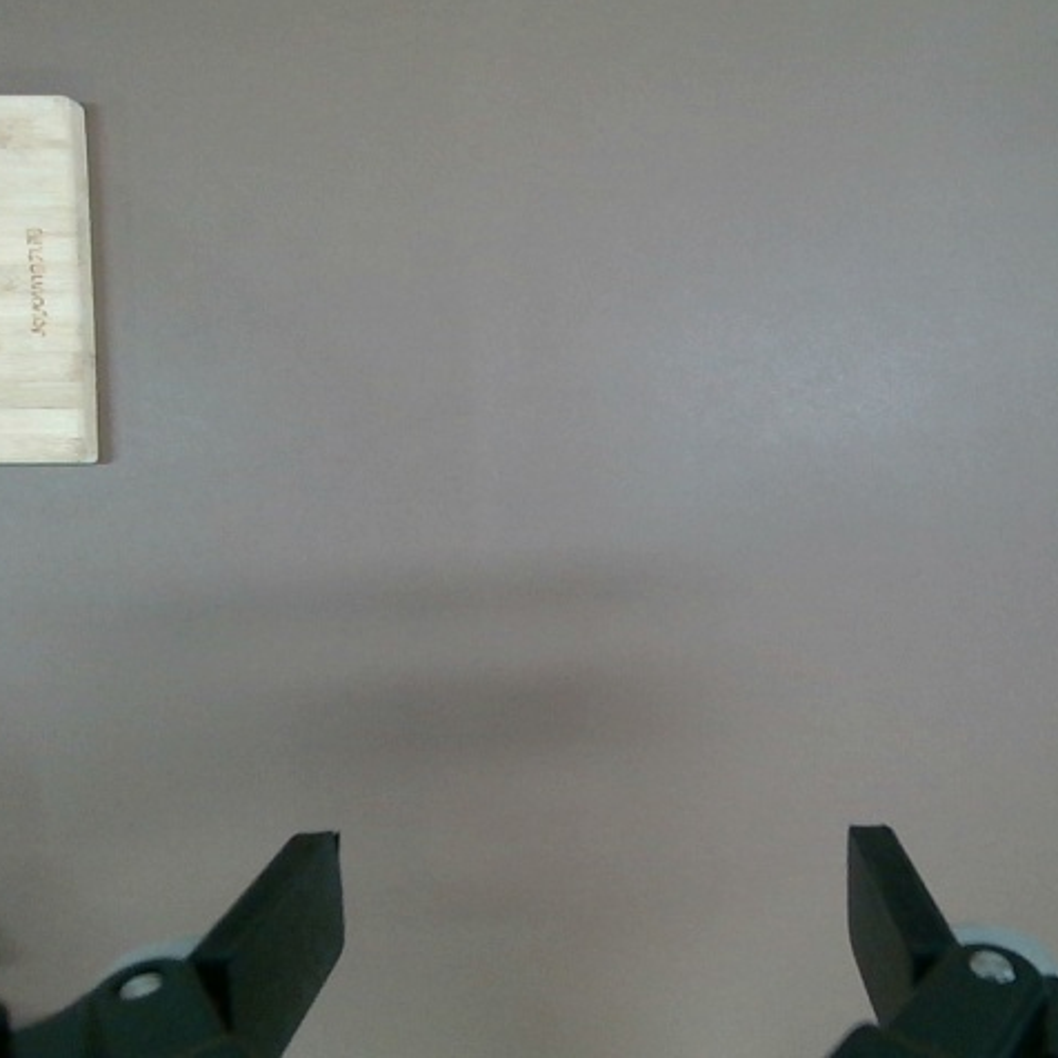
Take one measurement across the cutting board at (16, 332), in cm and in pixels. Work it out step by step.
Physical size ≈ 23.4 cm
Opposite edges: (16, 96), (16, 461)
Size in the image = 461 - 96 = 365 px
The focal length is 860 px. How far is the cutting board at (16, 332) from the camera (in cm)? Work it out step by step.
Depth = focal length × physical size / size in the image = 860 × 23.4 / 365 = 55.1 cm
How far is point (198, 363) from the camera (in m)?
0.571
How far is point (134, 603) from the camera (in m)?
0.584
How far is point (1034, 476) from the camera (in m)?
0.566
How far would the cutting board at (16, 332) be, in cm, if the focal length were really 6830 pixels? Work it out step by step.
Depth = focal length × physical size / size in the image = 6830 × 23.4 / 365 = 437.9 cm
